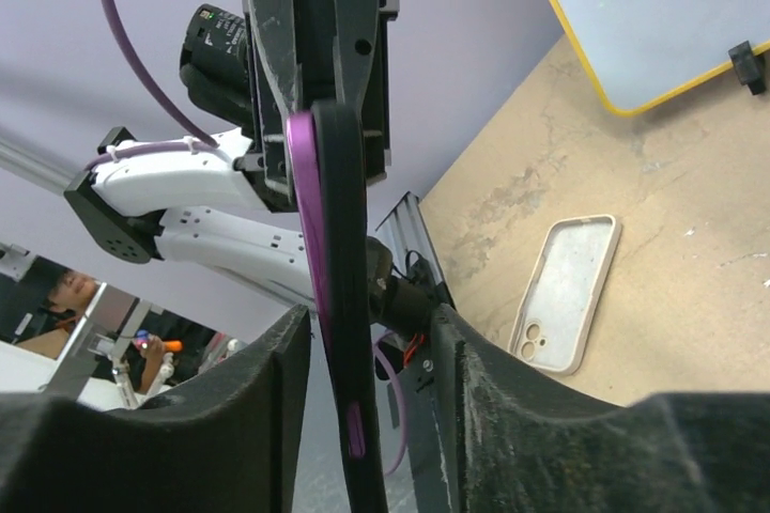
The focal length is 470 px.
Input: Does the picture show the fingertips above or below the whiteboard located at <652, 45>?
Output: In the picture, the fingertips are below the whiteboard located at <652, 45>.
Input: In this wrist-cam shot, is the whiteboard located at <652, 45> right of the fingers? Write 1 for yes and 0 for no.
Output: 1
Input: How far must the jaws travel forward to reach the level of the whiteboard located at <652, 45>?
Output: 31 cm more.
